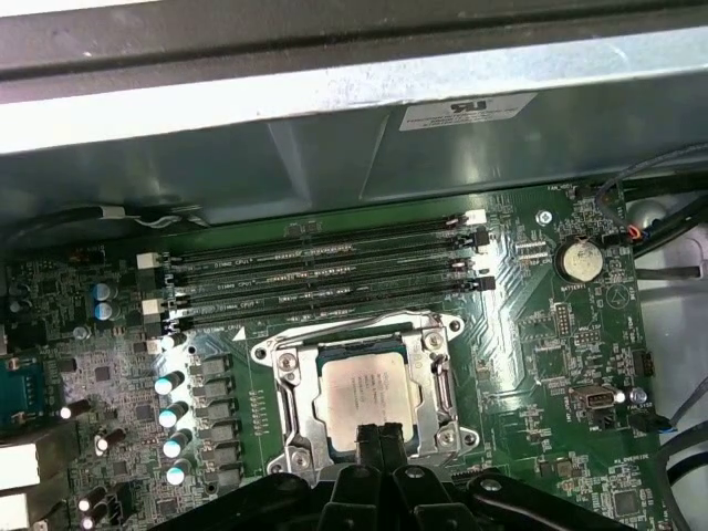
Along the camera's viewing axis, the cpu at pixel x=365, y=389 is 20.5 centimeters out.
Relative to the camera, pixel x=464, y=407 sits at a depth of 21.6 centimeters.
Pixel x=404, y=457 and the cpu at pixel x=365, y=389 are 8.1 centimeters apart.
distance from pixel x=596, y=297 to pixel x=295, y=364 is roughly 15.4 centimeters
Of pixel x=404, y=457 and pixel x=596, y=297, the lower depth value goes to pixel x=404, y=457.
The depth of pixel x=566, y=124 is 12.7 centimeters.
